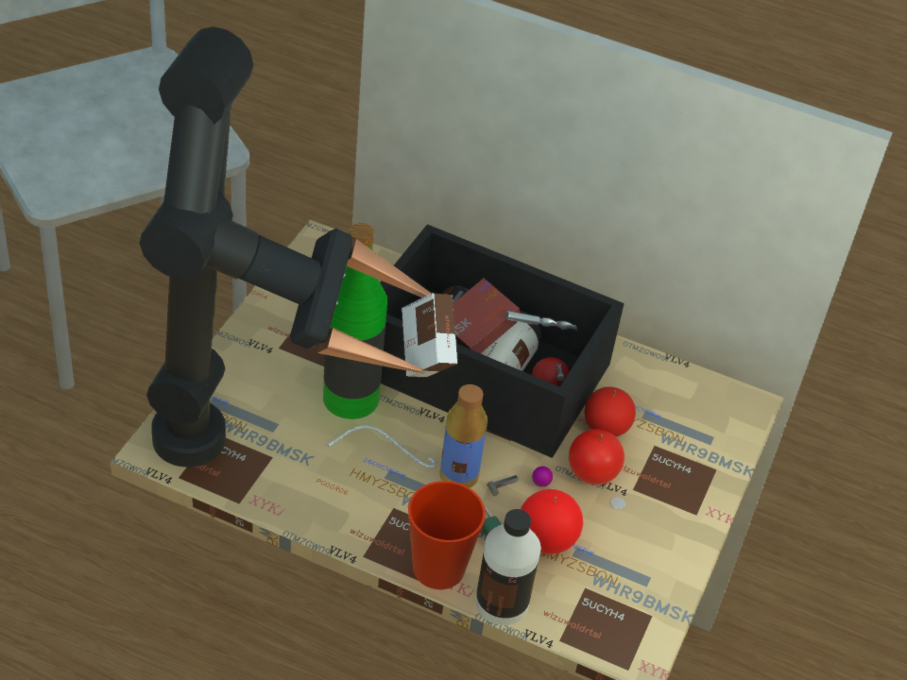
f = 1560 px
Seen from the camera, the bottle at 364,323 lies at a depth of 195 cm.
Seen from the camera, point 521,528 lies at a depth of 177 cm.
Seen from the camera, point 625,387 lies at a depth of 217 cm.
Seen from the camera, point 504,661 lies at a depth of 278 cm.
